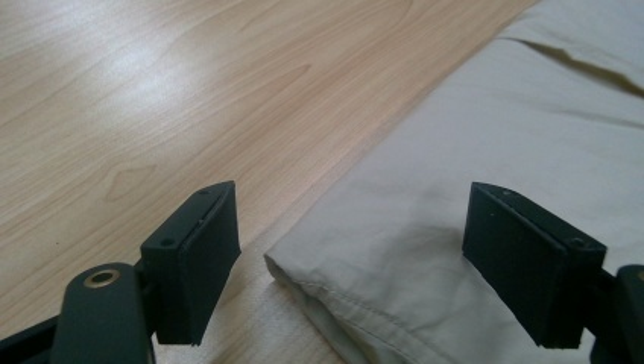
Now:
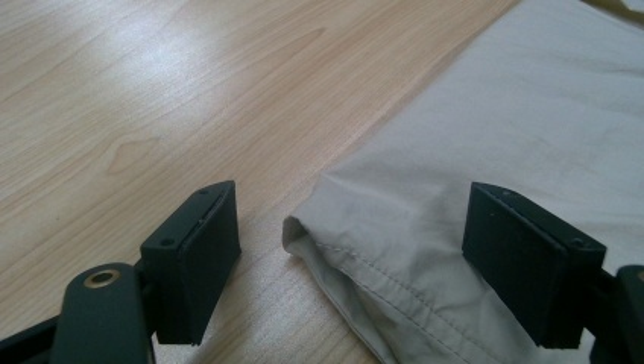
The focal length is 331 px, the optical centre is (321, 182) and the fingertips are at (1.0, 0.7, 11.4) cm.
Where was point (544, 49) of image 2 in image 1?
[502, 91]
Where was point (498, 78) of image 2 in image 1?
[464, 116]
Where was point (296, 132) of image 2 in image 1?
[285, 163]
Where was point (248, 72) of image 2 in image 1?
[239, 104]
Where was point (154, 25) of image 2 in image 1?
[149, 56]
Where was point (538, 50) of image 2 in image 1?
[497, 93]
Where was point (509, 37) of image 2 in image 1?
[473, 79]
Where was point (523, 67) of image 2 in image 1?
[484, 107]
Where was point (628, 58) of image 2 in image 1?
[570, 102]
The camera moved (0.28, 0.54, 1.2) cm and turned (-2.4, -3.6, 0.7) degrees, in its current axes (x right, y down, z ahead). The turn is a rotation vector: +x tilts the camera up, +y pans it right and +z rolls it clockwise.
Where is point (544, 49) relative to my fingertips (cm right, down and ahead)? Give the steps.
Same point in image 1: (502, 91)
Lens distortion: small
With the camera's turn undone = (502, 91) rotated by (2.4, 3.6, -0.7) degrees = (531, 70)
Disparity in y = 70 − 49 = 21 px
Pixels from centre = 70 − 182 = -112 px
Depth = (focal length × move down − pixels from centre × move ahead) / disparity = (331 × 0.54 − (-112) × 1.2) / 21 = (178.74 − (-134.4)) / 21 = 313.14 / 21 = 14.9 cm
Right of the camera = (x − centre x) × depth / focal length = (544 − 321) × 14.9 / 331 = 10.0 cm
Down from the camera = (y − centre y) × depth / focal length = (49 − 182) × 14.9 / 331 = -6.0 cm
Offset = (right, down, depth) − fingertips = (10.0, -6.0, 14.9) − (1.0, 0.7, 11.4) = (9.0, -6.7, 3.5) cm
Between the fingers? no
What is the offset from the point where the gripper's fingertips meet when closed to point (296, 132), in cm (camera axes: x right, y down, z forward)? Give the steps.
Same point in image 1: (285, 163)
Lens distortion: small
With the camera's turn undone = (285, 163) rotated by (2.4, 3.6, -0.7) degrees = (306, 149)
Disparity in y = 149 − 132 = 17 px
Pixels from centre = 149 − 182 = -33 px
Depth = (focal length × move down − pixels from centre × move ahead) / disparity = (331 × 0.54 − (-33) × 1.2) / 17 = (178.74 − (-39.6)) / 17 = 218.34 / 17 = 12.8 cm
Right of the camera = (x − centre x) × depth / focal length = (296 − 321) × 12.8 / 331 = -1.0 cm
Down from the camera = (y − centre y) × depth / focal length = (132 − 182) × 12.8 / 331 = -1.9 cm
Offset = (right, down, depth) − fingertips = (-1.0, -1.9, 12.8) − (1.0, 0.7, 11.4) = (-2.0, -2.6, 1.4) cm
Between the fingers? no
